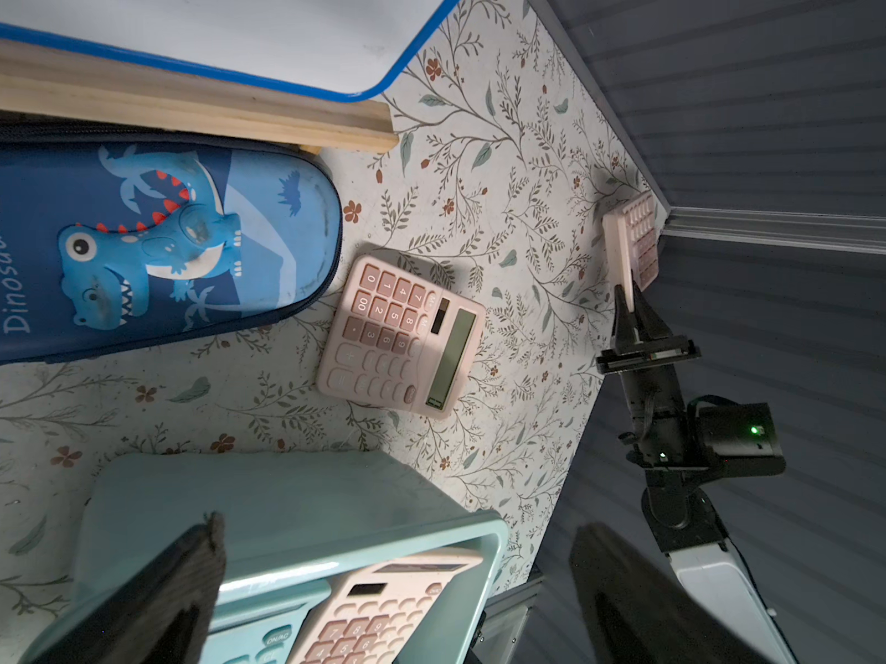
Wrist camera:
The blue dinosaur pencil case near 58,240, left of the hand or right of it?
Left.
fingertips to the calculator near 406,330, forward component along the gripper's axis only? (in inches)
9.6 inches.
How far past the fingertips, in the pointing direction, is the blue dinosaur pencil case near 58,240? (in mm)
116 millimeters.
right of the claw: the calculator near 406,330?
Yes.
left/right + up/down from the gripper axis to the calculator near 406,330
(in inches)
Right by 0.5 inches and down by 2.6 inches.
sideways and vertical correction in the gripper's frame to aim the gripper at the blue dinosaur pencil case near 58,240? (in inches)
Left by 6.3 inches and up by 1.7 inches.
